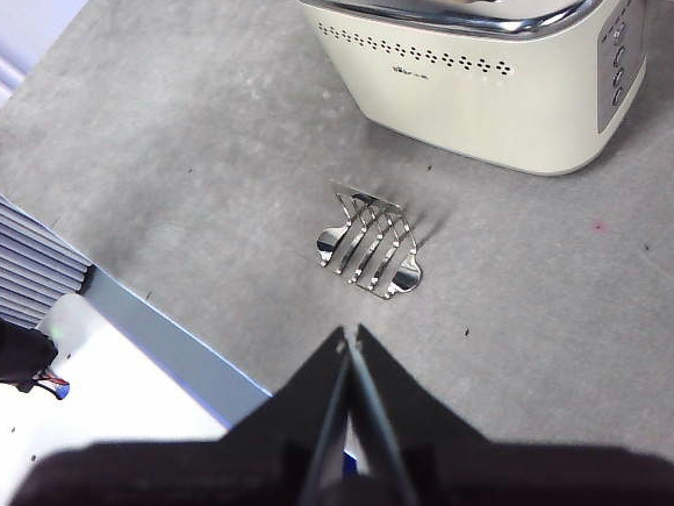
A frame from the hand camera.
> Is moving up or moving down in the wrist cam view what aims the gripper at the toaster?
Up
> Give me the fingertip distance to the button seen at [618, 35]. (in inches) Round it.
About 13 inches
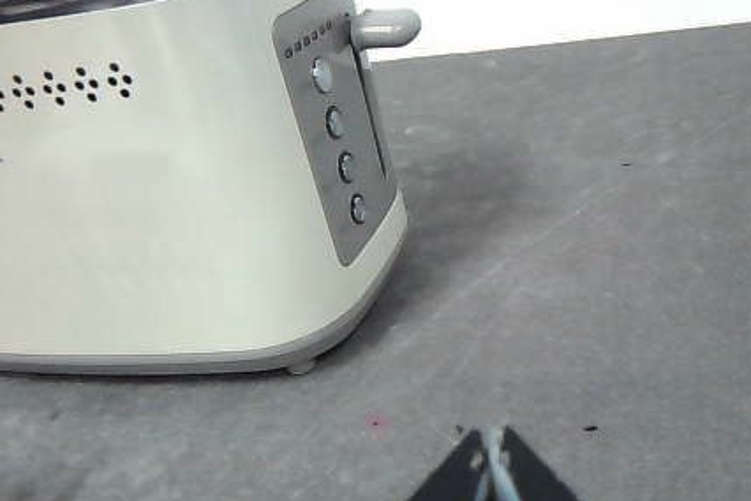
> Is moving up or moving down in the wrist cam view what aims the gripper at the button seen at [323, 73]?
Up
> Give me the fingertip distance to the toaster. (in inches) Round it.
About 9 inches
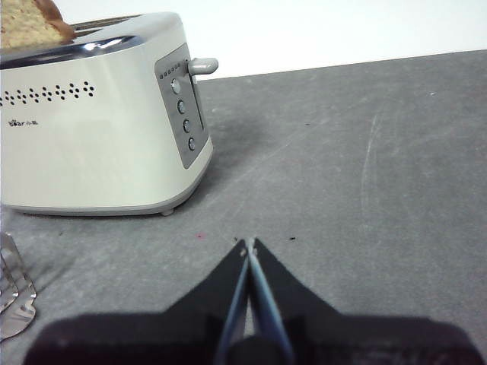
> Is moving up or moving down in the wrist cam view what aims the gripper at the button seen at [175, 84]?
Up
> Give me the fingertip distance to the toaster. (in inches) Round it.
About 9 inches
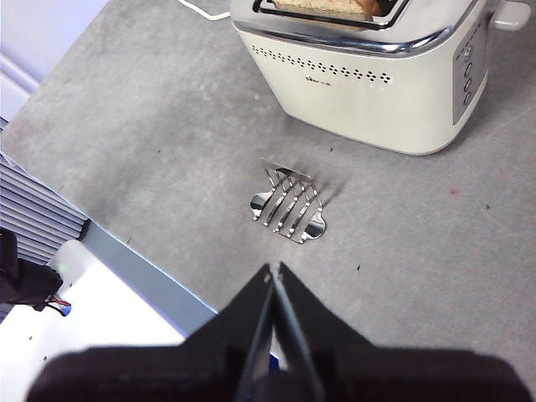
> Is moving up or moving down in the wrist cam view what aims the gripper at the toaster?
Up
